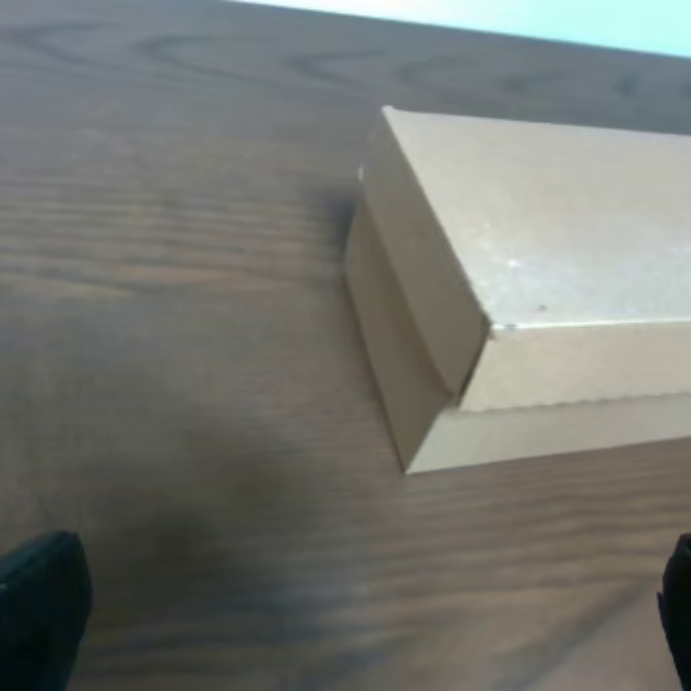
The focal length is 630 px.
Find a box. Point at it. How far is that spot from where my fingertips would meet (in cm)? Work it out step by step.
Where the fingertips would meet: at (365, 567), depth ≈ 9.5 cm
Box: at (599, 294), depth ≈ 22.2 cm
Forward = object depth − fingertip depth = 22.2 − 9.5 = 12.7 cm
Right of the fingertips ≈ 8.2 cm
Down from the fingertips ≈ -5.2 cm
Distance = √(forward² + right² + down²) = √(12.7² + 8.2² + (-5.2)²) = 16.0 cm
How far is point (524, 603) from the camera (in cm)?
25.4
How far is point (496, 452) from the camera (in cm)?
28.2
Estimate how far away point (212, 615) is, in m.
0.224
